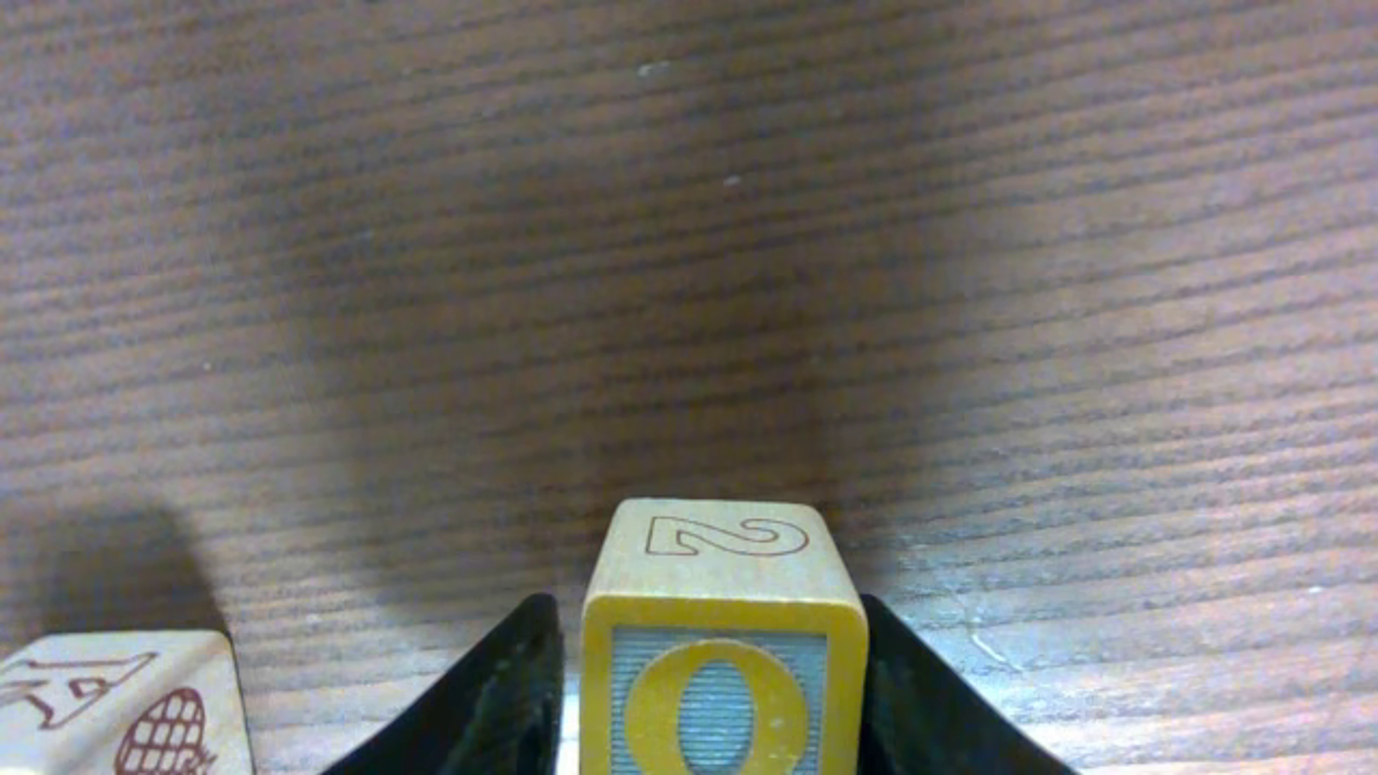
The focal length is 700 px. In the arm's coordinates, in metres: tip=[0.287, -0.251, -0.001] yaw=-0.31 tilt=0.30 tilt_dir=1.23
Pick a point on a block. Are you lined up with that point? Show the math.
Block: at (724, 614)
Going straight down, the gripper lands at: (686, 635)
Gap right in the image ≈ 0.004 m
Gap up in the image ≈ 0.014 m
Image right, in the arm's axes = (cos(yaw), sin(yaw)) = (cos(-0.31), sin(-0.31)) = (0.952, -0.305)
Image up, in the arm's axes = (-sin(yaw), cos(yaw)) = (0.305, 0.952)
Move = gap right × image right + gap up × image up = 0.004 × (0.952, -0.305) + 0.014 × (0.305, 0.952) = (0.008, 0.012) m
New position = tip + move = (0.287, -0.251) + (0.008, 0.012) = (0.295, -0.239) m
Length of the move = √(0.008² + 0.012²) = 0.014 m
Lined up (within 0.02 m)? 0.014 < 0.02, so yes
